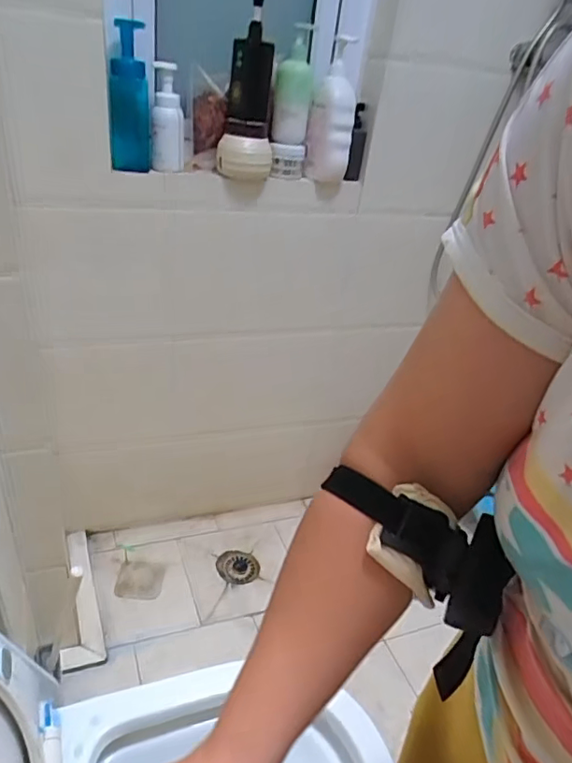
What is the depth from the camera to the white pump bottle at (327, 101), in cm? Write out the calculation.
Edge pixels: (344, 34), (320, 185)
True size across the view ≈ 32.9 cm
Size in the image = √((344 - 320)² + (185 - 34)²) = 153 px
Focal length ≈ 530 px
Depth = focal length · true size / size in the image = 530 · 32.9 / 153 = 114.0 cm
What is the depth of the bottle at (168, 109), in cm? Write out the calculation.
Edge pixels: (168, 61), (168, 172)
True size across the view ≈ 22.3 cm
Size in the image = 172 - 61 = 111 px
Depth = focal length · true size / size in the image = 530 · 22.3 / 111 = 106.5 cm
